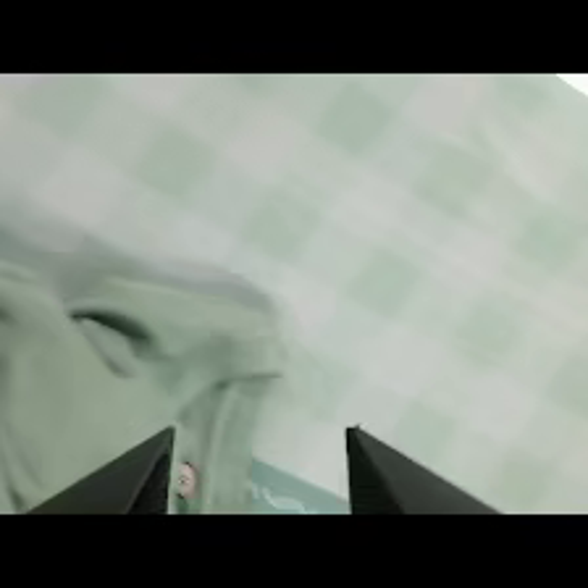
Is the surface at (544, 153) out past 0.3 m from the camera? Yep.
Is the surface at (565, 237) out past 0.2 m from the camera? Yep.
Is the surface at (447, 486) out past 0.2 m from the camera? Nope.
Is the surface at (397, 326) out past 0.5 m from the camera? Nope.
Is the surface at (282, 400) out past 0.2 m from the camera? Yep.
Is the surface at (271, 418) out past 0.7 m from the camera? Nope.
